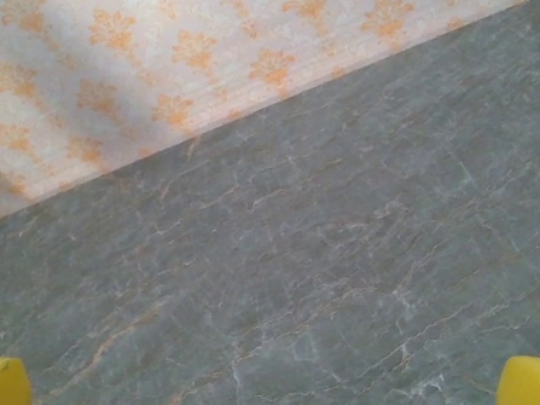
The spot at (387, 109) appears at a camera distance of fifty centimetres.
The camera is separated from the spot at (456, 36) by fifty-two centimetres.
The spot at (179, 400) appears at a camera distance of thirty-nine centimetres.
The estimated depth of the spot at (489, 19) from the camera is fifty-two centimetres.
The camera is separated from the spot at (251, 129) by fifty-eight centimetres.
